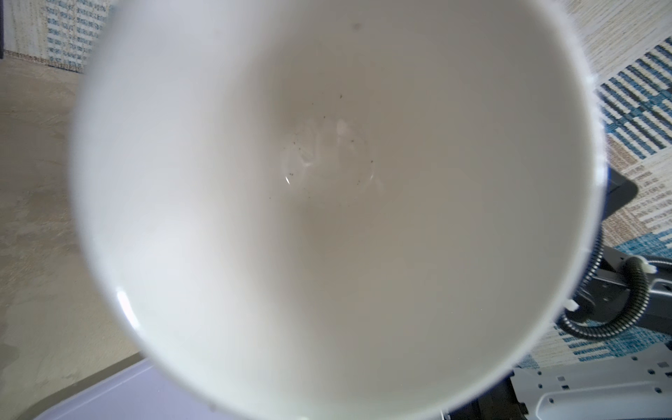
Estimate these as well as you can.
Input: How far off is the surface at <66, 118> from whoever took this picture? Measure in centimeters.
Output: About 33.2 cm
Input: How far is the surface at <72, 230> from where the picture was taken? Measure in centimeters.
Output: About 26.8 cm
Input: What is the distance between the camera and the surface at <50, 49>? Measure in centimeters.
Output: About 36.4 cm
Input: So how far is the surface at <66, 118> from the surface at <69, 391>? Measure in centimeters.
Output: About 32.6 cm
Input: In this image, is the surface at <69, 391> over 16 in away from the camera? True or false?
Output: False
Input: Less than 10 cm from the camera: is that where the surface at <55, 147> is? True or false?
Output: False
